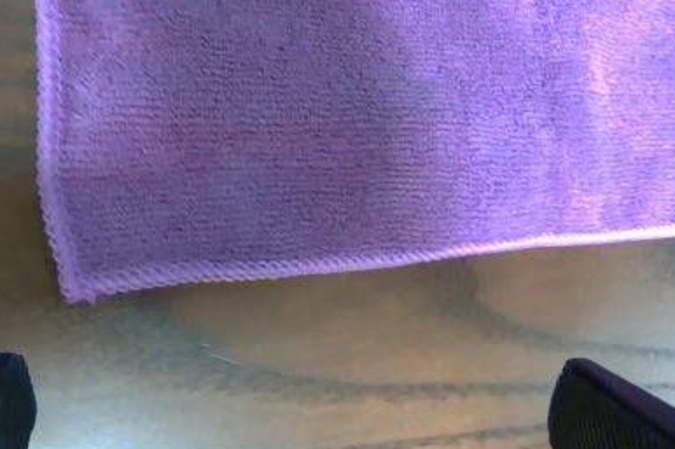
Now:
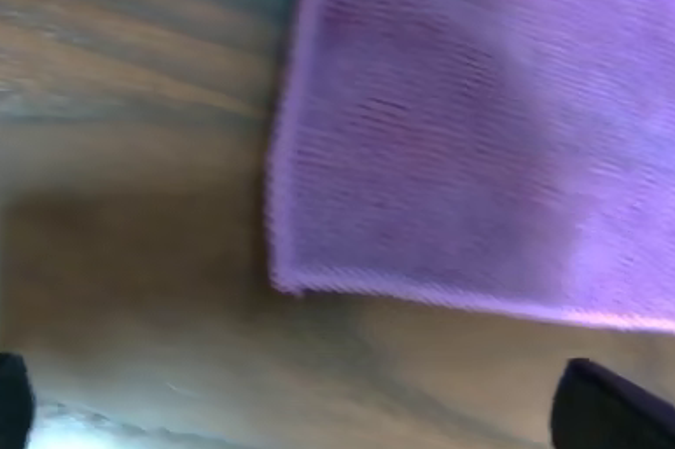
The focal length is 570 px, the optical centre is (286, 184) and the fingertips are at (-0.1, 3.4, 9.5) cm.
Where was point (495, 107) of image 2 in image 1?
[250, 88]
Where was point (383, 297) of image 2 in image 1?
[186, 285]
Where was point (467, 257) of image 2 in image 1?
[264, 230]
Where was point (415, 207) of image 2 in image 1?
[200, 195]
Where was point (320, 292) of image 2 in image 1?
[118, 293]
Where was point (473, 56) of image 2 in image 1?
[219, 45]
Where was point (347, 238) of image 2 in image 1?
[137, 239]
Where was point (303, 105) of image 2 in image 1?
[57, 125]
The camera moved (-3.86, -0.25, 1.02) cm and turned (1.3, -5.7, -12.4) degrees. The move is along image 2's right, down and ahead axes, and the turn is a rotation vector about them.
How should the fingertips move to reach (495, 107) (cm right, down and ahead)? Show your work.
Match in image 1: (250, 88)
Lens distortion: small
With the camera's turn undone = (250, 88) rotated by (-1.3, 5.7, 12.4) degrees = (326, 102)
Disparity in x = 326 - 495 = -169 px
Pixels from centre = 326 - 286 = 40 px
Depth = (focal length * move right - pixels from centre * move ahead) / disparity = (570 * (-3.86) - 40 * 1.02) / (-169) = (-2200.2 - 40.8) / (-169) = -2241 / (-169) = 13.3 cm
Right of the camera = (x - centre x) * depth / focal length = (495 - 286) * 13.3 / 570 = 4.9 cm
Down from the camera = (y - centre y) * depth / focal length = (107 - 184) * 13.3 / 570 = -1.8 cm
From the fingertips = (right, down, depth) - fingertips = (4.9, -1.8, 13.3) - (-0.1, 3.4, 9.5) = (5.0, -5.2, 3.8) cm
Would closing now pinch that exact spot? no
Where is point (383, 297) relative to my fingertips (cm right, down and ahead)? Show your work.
Match in image 1: (186, 285)
Lens distortion: small
With the camera's turn undone = (186, 285) rotated by (-1.3, 5.7, 12.4) degrees = (222, 279)
Disparity in x = 222 - 383 = -161 px
Pixels from centre = 222 - 286 = -64 px
Depth = (focal length * move right - pixels from centre * move ahead) / disparity = (570 * (-3.86) - (-64) * 1.02) / (-161) = (-2200.2 - (-65.28)) / (-161) = -2134.92 / (-161) = 13.3 cm
Right of the camera = (x - centre x) * depth / focal length = (383 - 286) * 13.3 / 570 = 2.3 cm
Down from the camera = (y - centre y) * depth / focal length = (297 - 184) * 13.3 / 570 = 2.6 cm
From the fingertips = (right, down, depth) - fingertips = (2.3, 2.6, 13.3) - (-0.1, 3.4, 9.5) = (2.4, -0.8, 3.8) cm
Would closing now pinch that exact spot? no
